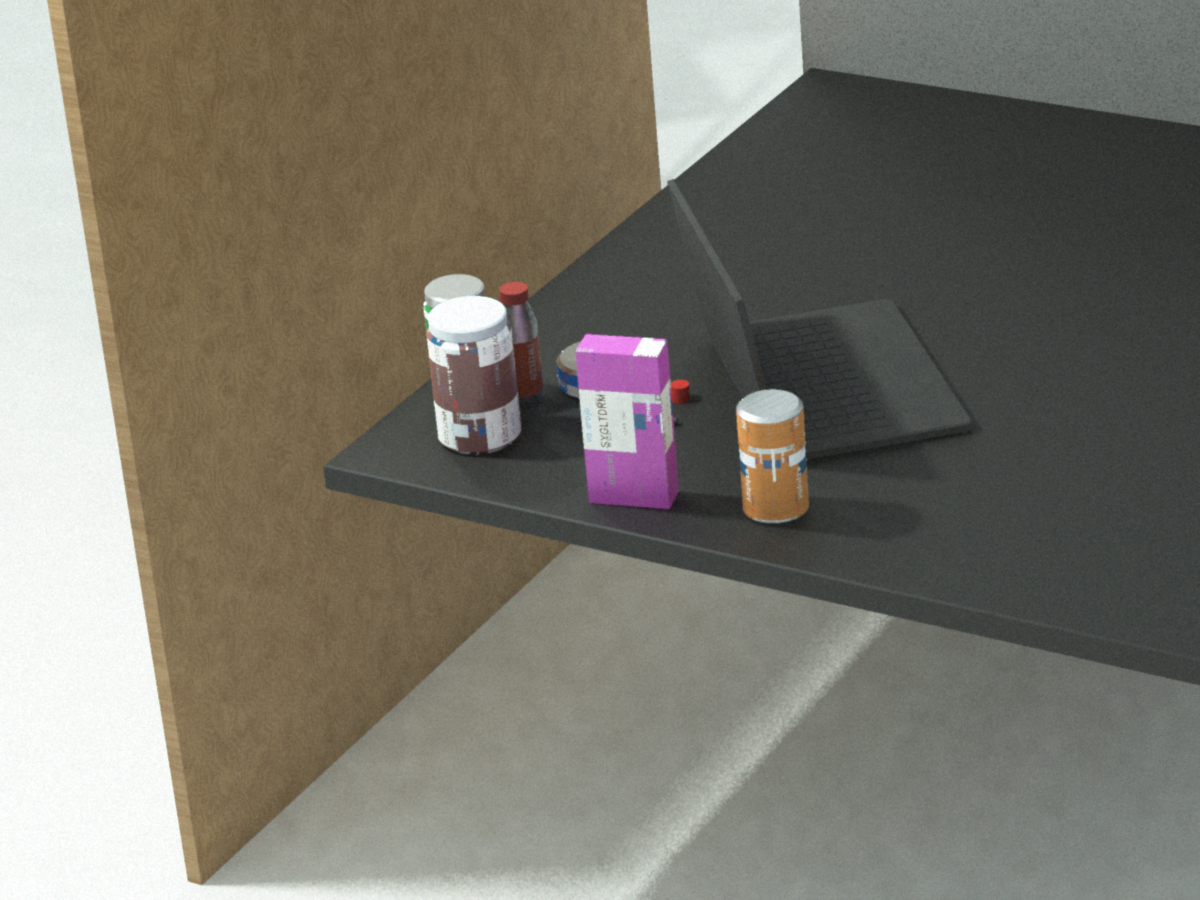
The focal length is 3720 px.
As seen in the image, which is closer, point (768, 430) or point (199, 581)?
point (768, 430)

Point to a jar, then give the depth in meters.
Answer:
(473,375), 3.838 meters

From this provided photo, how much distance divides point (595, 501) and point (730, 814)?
68.9cm

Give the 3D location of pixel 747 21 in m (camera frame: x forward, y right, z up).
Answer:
(6.448, 0.255, 0.742)

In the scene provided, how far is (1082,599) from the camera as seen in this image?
354.3 centimetres

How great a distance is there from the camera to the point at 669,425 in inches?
147.00

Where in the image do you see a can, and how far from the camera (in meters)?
[772,457], 3.670 meters

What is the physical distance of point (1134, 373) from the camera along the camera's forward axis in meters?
3.933

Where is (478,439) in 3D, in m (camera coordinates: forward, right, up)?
(3.874, -0.126, 0.011)

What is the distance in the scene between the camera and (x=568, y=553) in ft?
16.052

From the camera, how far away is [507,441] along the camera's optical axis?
153.11 inches

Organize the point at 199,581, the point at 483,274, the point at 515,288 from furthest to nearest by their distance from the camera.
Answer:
the point at 483,274
the point at 199,581
the point at 515,288

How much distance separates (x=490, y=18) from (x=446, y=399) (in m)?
0.788

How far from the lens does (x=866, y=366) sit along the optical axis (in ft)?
13.019

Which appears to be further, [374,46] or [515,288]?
[374,46]

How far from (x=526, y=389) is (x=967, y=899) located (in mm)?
772

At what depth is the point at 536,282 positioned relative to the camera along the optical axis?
15.452 ft

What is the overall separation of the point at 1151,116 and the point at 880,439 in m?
0.864

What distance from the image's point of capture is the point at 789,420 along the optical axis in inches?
143.97
